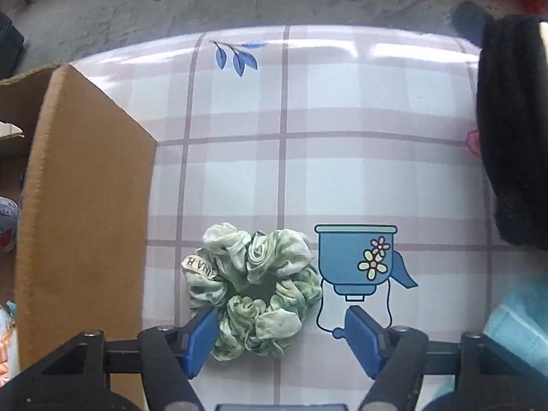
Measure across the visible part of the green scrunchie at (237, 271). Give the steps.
Physical size: about 8.2 cm
Edges: (189, 293), (319, 285)
Size in pixels = sqrt((319 - 189)^2 + (293 - 285)^2) = 130 px
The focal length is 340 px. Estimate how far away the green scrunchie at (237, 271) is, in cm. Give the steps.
Depth = focal length * physical size / size in pixels = 340 * 8.2 / 130 = 21.4 cm
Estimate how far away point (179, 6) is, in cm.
76.0
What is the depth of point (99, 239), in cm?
17.8
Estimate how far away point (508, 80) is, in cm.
13.7
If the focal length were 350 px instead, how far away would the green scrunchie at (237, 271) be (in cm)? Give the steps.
Depth = focal length * physical size / size in pixels = 350 * 8.2 / 130 = 22.1 cm
